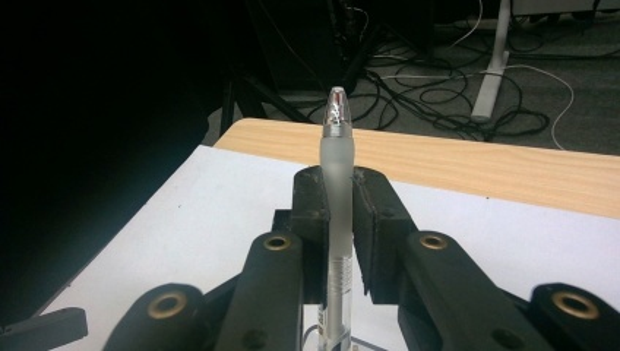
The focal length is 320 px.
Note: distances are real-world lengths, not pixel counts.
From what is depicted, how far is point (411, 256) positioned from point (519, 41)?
1849 mm

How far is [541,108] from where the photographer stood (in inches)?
46.43

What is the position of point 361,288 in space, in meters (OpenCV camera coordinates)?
(0.045, 0.098, 0.272)

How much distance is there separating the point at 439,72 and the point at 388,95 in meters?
0.270

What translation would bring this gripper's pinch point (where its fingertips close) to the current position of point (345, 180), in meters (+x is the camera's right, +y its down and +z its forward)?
(0.002, -0.005, -0.017)

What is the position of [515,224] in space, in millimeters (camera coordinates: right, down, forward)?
(178, 43, 273)

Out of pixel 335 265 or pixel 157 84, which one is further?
pixel 157 84

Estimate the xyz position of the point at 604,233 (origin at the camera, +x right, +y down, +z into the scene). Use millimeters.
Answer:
(232, 46, 248)

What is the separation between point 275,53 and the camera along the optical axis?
4.703 ft

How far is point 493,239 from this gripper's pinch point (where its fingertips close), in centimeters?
22.2

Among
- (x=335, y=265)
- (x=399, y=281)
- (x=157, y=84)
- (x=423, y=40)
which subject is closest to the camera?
(x=399, y=281)

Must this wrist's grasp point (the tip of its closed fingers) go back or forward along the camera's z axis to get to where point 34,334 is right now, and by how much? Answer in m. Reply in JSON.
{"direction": "forward", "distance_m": 0.085}

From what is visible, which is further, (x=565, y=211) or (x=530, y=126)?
(x=530, y=126)

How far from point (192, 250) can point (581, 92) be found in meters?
1.467

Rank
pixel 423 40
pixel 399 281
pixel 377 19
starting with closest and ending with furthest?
pixel 399 281
pixel 423 40
pixel 377 19

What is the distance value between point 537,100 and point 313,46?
0.917 metres

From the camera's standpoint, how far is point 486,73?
1358 mm

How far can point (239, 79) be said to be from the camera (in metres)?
1.318

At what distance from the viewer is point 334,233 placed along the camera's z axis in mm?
97

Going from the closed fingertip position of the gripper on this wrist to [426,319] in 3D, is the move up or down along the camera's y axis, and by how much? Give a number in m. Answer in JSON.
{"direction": "down", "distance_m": 0.022}

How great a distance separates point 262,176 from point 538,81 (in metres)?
1.382

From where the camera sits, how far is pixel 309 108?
157.0 cm

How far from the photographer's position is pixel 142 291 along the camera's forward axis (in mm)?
334

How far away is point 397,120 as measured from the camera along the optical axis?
53.45 inches

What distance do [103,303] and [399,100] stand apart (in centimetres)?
136.2

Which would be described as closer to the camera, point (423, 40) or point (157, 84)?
point (157, 84)

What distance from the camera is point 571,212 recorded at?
266mm
